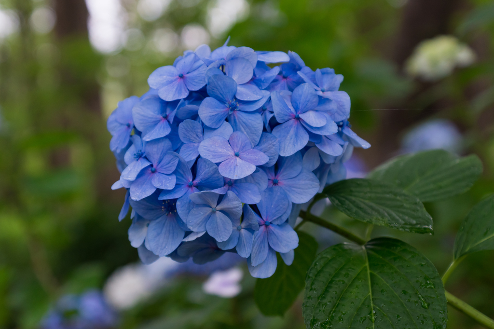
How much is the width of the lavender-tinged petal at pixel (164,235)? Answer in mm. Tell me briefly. Just about 23 mm.
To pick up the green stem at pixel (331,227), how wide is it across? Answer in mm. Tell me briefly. roughly 4 mm
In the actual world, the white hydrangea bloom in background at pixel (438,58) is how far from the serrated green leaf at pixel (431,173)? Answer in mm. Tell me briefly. Around 397 mm, point to point.
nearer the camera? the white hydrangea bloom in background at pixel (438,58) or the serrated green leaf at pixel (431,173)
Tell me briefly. The serrated green leaf, I think.
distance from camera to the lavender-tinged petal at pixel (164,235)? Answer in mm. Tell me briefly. 254 mm or so.
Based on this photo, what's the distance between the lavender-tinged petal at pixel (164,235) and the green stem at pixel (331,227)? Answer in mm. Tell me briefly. Roughly 104 mm.
